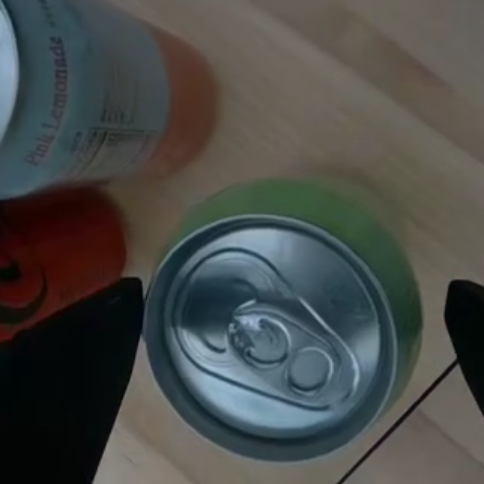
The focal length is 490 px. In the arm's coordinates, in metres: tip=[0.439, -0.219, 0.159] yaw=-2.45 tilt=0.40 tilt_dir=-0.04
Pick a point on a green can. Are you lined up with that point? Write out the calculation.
Green can: pixel (284, 313)
Where the gripper would land: (300, 304)
Offset right in the image ~ -0.001 m
Offset up in the image ~ 0.001 m
Image right, in the arm's axes = (cos(yaw), sin(yaw)) = (cos(-2.45), sin(-2.45)) = (-0.770, -0.638)
Image up, in the arm's axes = (-sin(yaw), cos(yaw)) = (0.638, -0.770)
Move = offset right * image right + offset up * image up = -0.001 * (-0.770, -0.638) + 0.001 * (0.638, -0.770) = (0.001, 0.000) m
Goal = tip + move = (0.439, -0.219) + (0.001, 0.000) = (0.440, -0.219) m
Length of the move = sqrt(0.001**2 + 0.000**2) = 0.001 m
Lined up (within 0.02 m)? 0.001 < 0.02, so yes
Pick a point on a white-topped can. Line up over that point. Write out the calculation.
White-topped can: pixel (3, 74)
Where the gripper would land: (300, 304)
Offset right in the image ~ -0.065 m
Offset up in the image ~ 0.053 m
Image right, in the arm's axes = (cos(yaw), sin(yaw)) = (cos(-2.45), sin(-2.45)) = (-0.770, -0.638)
Image up, in the arm's axes = (-sin(yaw), cos(yaw)) = (0.638, -0.770)
Move = offset right * image right + offset up * image up = -0.065 * (-0.770, -0.638) + 0.053 * (0.638, -0.770) = (0.084, 0.001) m
Goal = tip + move = (0.439, -0.219) + (0.084, 0.001) = (0.523, -0.218) m
Length of the move = sqrt(0.084**2 + 0.001**2) = 0.084 m
Lined up before moving (within 0.02 m)? 0.084 >= 0.02, so no
